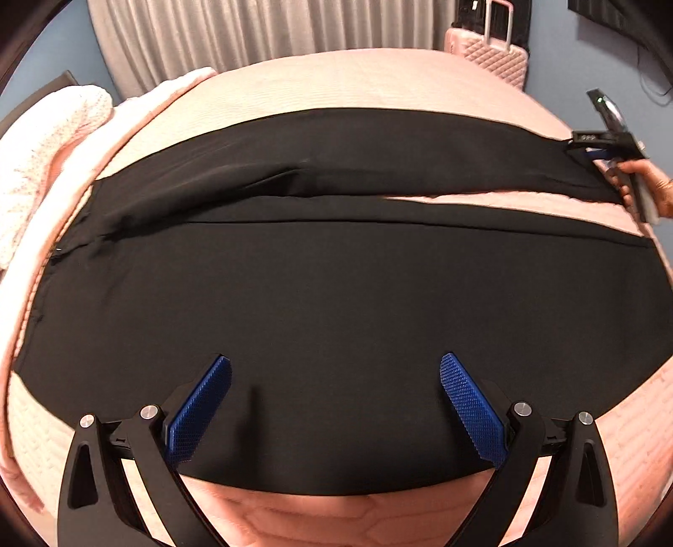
estimated depth of the surface at (370, 157) (centimeters):
25.7
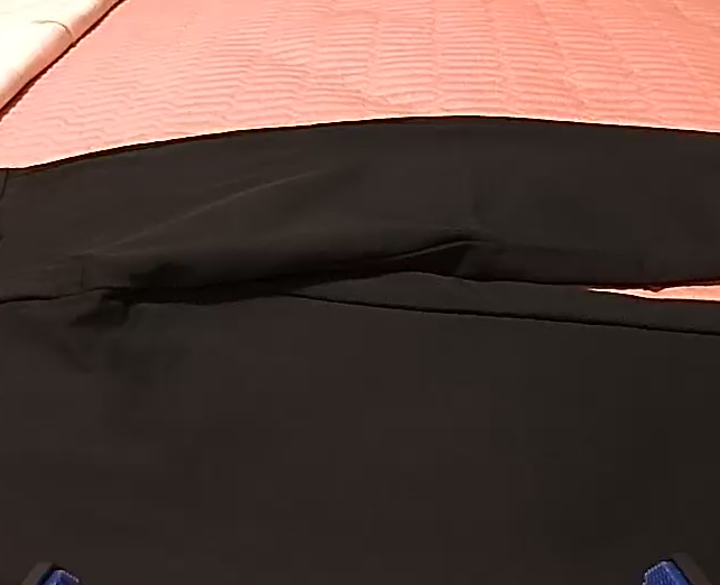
estimated depth of the surface at (353, 2) (centimeters):
89.6
